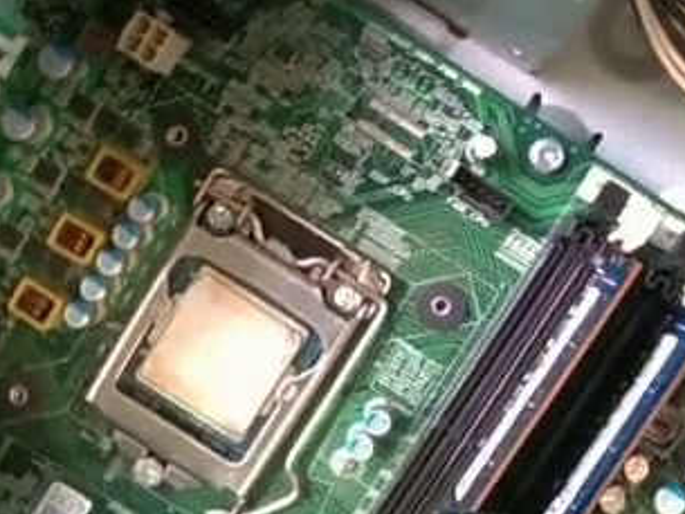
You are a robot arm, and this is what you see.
Question: Need depth of the spot at pixel (600, 25) from the camera. (in metres)
Answer: About 0.214 m

Question: Give the depth of the spot at pixel (364, 438) relative to the camera. (in metres)
Answer: About 0.207 m

Question: How far away does the spot at pixel (209, 10) sit from the point where this was shot in metres?
Answer: About 0.211 m

Question: Measure the spot at pixel (490, 252) to the spot at pixel (600, 25), straight line. (in metres)
Answer: About 0.062 m

Question: what depth is the spot at pixel (257, 286) at
(in metres)
Answer: About 0.210 m

